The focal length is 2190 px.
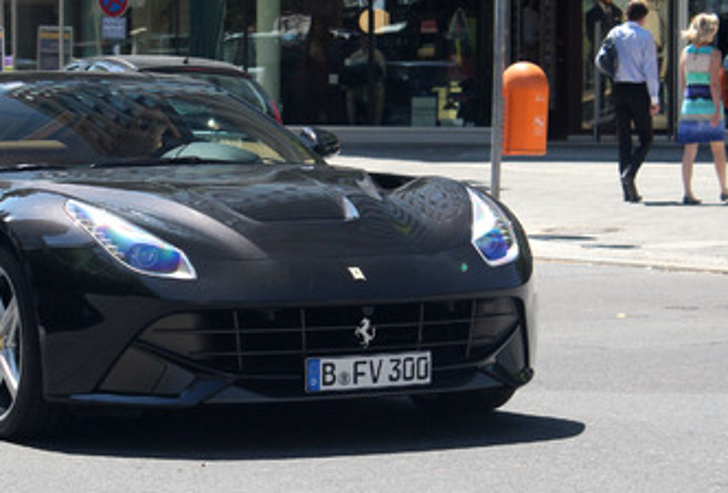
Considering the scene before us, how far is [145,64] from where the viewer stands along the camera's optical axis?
1926 cm

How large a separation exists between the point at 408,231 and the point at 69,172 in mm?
1387

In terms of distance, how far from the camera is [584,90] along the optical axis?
3246cm

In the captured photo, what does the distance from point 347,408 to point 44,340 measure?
161 cm

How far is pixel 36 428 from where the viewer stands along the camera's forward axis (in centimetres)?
748

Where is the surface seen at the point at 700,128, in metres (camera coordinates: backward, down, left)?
(-20.21, -1.09, -3.09)

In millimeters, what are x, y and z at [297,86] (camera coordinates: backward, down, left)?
(-32669, -2395, 999)

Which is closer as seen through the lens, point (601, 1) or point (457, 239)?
point (457, 239)

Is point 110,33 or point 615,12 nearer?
point 110,33

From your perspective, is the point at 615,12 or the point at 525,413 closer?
the point at 525,413

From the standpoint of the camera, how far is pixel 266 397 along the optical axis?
7242mm

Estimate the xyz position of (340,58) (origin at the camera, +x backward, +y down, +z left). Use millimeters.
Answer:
(-32349, -2792, 340)

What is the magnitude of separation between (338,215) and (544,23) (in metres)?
25.1

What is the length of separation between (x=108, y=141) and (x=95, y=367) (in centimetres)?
150

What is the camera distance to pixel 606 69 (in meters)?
20.7

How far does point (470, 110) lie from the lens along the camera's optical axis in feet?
105

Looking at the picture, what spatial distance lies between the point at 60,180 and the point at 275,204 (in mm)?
830

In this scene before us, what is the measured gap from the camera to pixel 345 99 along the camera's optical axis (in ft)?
106

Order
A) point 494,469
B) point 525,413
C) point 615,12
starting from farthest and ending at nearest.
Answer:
1. point 615,12
2. point 525,413
3. point 494,469

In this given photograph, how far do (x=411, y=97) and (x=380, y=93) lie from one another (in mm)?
466

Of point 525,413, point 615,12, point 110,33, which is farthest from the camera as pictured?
point 615,12

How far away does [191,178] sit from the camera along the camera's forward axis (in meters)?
7.97

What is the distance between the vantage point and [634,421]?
814cm
